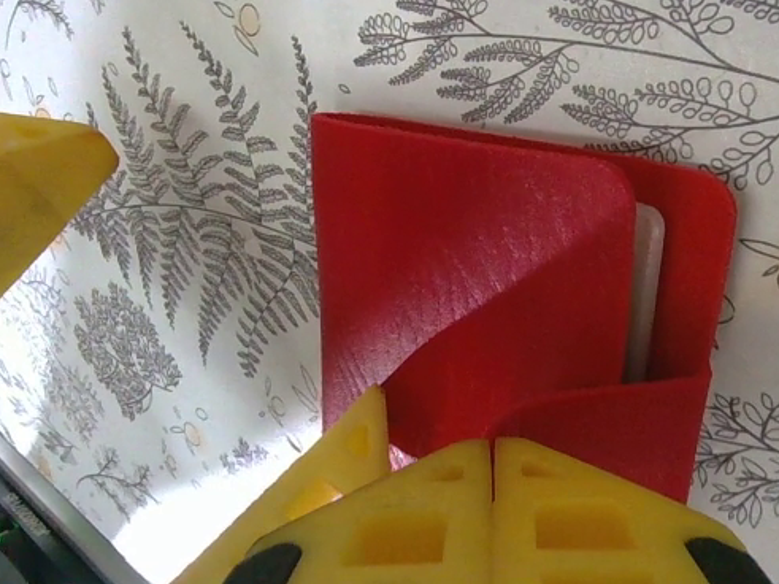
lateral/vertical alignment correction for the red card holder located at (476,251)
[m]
left: 0.002 / up: 0.023
